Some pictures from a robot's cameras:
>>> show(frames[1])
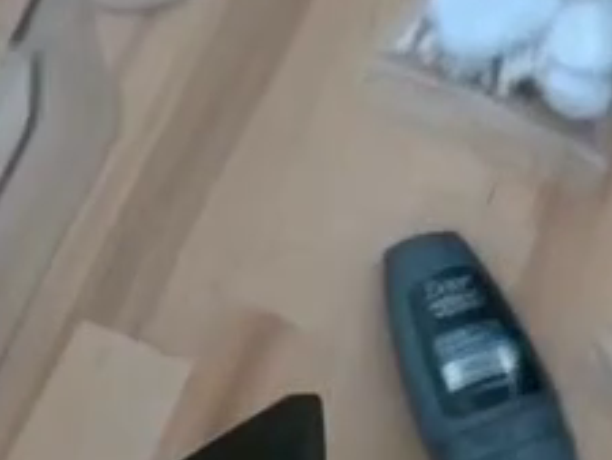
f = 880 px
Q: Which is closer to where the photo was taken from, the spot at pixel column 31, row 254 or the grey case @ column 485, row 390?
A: the grey case @ column 485, row 390
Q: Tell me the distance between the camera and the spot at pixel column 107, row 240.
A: 31.9cm
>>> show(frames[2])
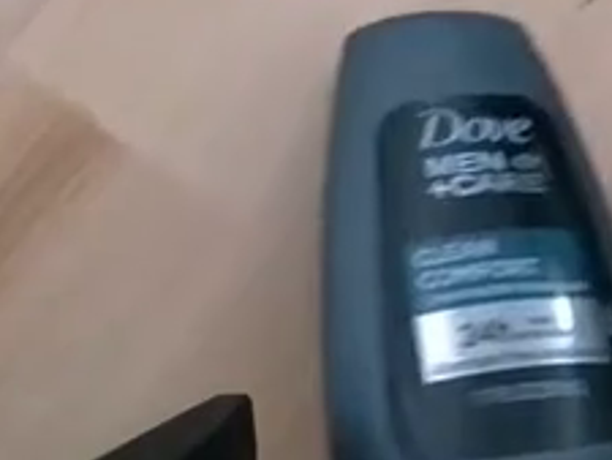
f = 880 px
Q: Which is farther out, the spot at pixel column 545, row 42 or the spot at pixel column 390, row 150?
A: the spot at pixel column 545, row 42
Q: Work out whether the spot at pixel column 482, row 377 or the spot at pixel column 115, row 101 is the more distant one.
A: the spot at pixel column 115, row 101
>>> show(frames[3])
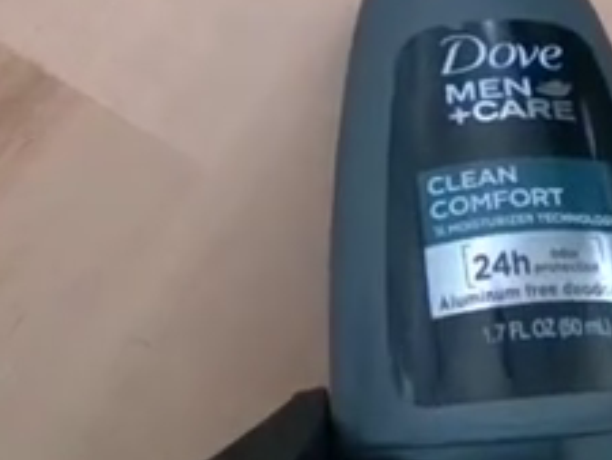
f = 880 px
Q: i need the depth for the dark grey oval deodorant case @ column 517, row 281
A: 9.1cm
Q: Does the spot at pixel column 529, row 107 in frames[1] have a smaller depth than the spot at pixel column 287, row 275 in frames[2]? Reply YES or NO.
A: NO
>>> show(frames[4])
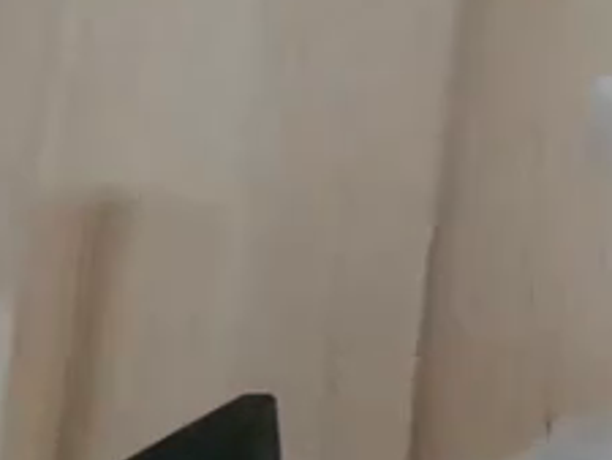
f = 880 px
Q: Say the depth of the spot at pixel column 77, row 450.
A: 20.7cm
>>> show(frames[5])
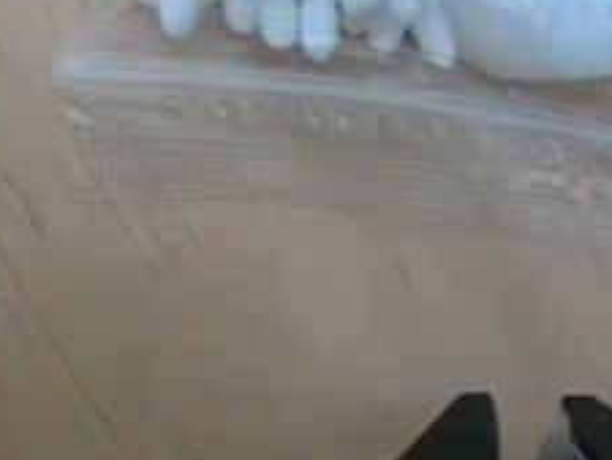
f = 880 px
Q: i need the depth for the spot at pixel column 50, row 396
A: 10.9cm
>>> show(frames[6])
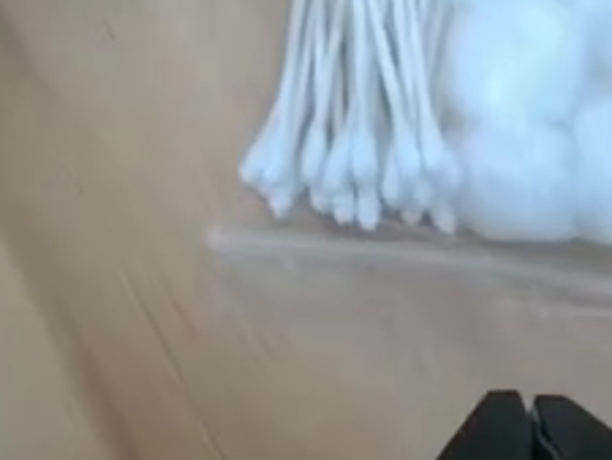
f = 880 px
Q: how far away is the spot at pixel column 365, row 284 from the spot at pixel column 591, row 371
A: 5.1cm
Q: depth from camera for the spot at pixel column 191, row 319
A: 17.3cm
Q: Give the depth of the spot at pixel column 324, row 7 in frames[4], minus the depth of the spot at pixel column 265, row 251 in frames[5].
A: 9.5cm
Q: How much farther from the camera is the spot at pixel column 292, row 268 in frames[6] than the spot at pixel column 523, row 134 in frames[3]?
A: 7.4cm
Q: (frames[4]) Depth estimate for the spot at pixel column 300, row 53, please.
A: 20.9cm
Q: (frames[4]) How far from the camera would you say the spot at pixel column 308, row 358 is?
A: 20.0cm
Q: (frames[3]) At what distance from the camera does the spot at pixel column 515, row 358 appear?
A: 8.8cm
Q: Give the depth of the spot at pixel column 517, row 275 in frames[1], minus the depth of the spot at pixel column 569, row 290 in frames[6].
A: 13.3cm
